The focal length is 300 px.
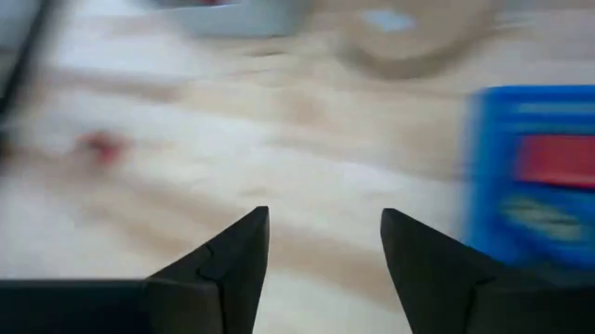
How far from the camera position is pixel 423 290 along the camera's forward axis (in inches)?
3.09

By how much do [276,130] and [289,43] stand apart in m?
0.101

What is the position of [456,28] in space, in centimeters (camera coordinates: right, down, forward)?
(12.5, -11.0, 23.6)

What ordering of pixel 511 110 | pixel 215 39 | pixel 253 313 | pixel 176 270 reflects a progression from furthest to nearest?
pixel 215 39 → pixel 511 110 → pixel 253 313 → pixel 176 270

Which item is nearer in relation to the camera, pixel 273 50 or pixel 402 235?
pixel 402 235

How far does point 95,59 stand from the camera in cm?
46.7

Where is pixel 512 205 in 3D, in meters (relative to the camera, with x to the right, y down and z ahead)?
(0.155, 0.027, 0.217)

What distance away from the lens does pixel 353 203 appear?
10.60 inches

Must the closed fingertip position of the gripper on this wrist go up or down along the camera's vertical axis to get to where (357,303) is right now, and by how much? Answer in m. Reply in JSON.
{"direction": "down", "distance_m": 0.094}

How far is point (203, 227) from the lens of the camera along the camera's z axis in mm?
320

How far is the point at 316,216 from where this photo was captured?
0.914 ft

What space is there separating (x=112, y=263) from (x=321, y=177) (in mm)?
274

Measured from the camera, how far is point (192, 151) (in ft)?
1.145

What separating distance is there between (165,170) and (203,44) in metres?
0.166

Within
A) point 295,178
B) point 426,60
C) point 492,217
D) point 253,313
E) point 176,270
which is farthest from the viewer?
point 295,178

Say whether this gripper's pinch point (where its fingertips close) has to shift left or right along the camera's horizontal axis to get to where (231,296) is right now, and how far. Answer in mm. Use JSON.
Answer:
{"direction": "left", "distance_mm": 25}

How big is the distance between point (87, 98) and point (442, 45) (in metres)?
0.481

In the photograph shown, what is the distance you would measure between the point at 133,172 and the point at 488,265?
40.0 centimetres

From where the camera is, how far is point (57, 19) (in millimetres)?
540

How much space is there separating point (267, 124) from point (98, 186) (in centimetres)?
25.5

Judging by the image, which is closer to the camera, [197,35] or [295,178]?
[295,178]

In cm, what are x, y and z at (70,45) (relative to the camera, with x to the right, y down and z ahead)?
(-38.3, -20.6, 50.5)

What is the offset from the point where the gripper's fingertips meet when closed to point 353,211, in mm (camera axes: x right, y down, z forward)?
(39, 20, 158)

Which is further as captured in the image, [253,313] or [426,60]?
[426,60]

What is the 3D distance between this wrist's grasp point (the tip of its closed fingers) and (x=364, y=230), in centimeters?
16.2

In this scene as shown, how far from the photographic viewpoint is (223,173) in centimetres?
32.6

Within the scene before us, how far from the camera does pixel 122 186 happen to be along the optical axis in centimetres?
38.1
